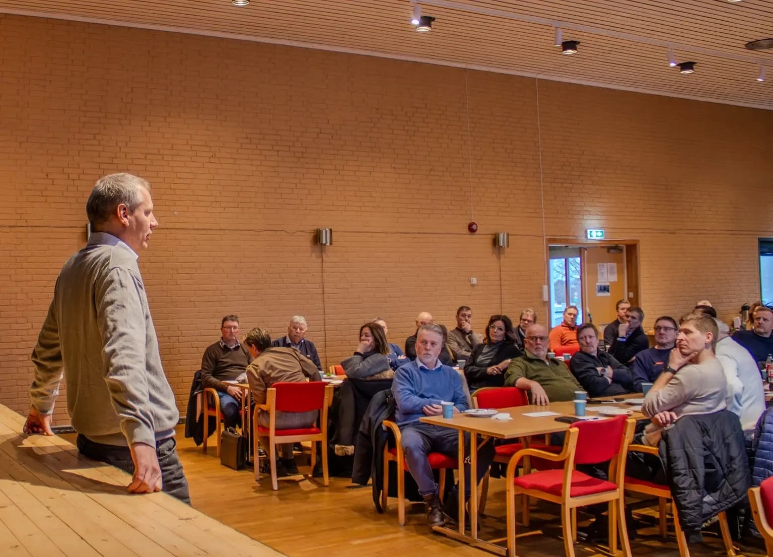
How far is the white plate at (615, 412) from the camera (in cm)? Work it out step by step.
Edge pixels: (598, 411), (632, 411)
Real size ≈ 22.2 cm
Size in pixels = 632 − 598 = 34 px
Focal length ≈ 790 px
Distance = focal length × real size ÷ size in pixels = 790 × 22.2 ÷ 34 = 515.8 cm
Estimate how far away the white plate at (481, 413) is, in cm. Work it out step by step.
Edge pixels: (464, 412), (496, 413)
Real size ≈ 20.6 cm
Size in pixels = √((496 − 464)² + (413 − 412)²) = 32 px
Distance = focal length × real size ÷ size in pixels = 790 × 20.6 ÷ 32 = 508.6 cm
